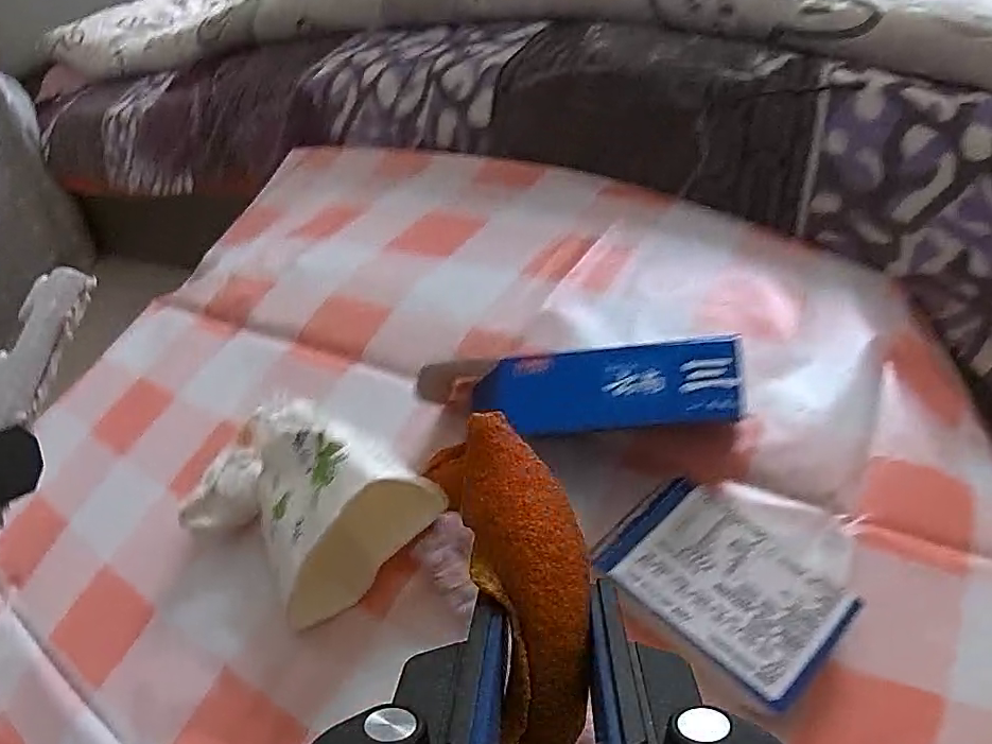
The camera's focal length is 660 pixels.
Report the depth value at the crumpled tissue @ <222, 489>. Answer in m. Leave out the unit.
0.290

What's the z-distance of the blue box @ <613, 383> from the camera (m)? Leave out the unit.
0.271

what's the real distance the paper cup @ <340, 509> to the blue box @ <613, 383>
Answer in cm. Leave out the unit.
12.1

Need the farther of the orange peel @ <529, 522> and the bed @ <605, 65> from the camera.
bed

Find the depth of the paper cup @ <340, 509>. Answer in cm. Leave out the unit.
24.1

